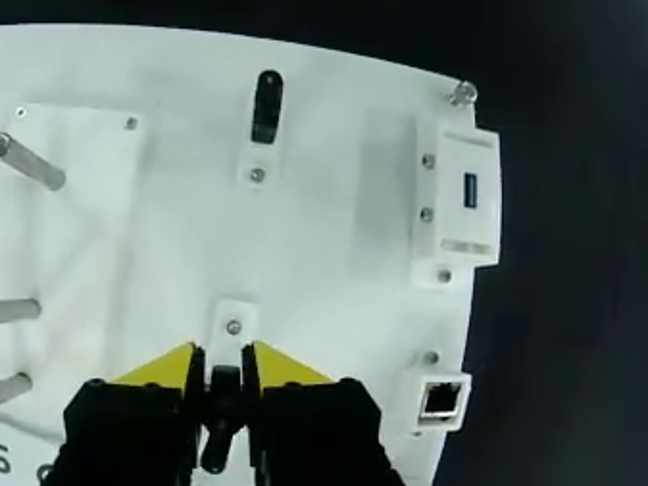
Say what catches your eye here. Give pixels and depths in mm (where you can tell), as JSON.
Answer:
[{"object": "socket", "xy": [441, 400], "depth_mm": 133}, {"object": "thin black plug", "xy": [218, 429]}]

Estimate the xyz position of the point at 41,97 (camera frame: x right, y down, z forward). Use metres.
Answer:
(-0.114, -0.059, 0.129)

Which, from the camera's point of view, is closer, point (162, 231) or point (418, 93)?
point (162, 231)

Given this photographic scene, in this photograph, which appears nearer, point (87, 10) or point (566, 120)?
point (87, 10)

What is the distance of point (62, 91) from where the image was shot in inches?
5.17

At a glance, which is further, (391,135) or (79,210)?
(391,135)

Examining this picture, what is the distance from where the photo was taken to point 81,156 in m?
0.129

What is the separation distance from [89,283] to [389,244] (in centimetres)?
11.0

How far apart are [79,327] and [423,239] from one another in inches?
4.97

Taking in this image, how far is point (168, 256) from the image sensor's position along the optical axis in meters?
0.136

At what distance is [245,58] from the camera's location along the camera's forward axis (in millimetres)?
148

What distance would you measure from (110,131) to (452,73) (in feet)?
0.500

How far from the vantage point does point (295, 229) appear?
145mm

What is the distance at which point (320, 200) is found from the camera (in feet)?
0.486

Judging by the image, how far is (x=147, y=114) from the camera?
0.138m

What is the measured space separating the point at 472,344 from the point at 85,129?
6.97 inches

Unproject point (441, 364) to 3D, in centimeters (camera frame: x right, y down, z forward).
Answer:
(4.7, 4.7, 15.0)

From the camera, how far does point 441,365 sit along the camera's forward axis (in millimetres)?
150
